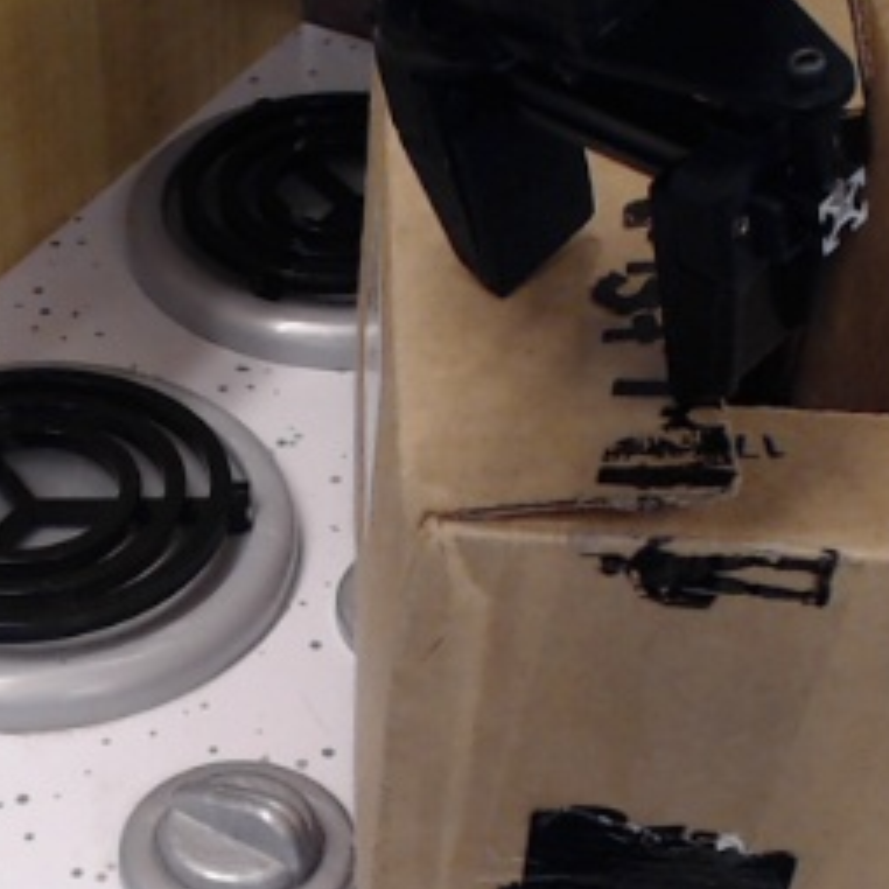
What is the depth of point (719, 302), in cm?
33.4
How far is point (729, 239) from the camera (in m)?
0.32
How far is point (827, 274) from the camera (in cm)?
35.0
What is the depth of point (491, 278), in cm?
39.0
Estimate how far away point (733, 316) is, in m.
0.34
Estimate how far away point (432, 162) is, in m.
0.37
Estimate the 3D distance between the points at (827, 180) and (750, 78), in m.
0.02
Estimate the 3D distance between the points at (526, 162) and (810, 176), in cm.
7.8
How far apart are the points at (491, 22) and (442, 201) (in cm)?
5.1
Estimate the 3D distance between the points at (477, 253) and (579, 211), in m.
0.02
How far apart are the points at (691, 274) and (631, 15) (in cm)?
4.0
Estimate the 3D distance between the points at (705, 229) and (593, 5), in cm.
3.7
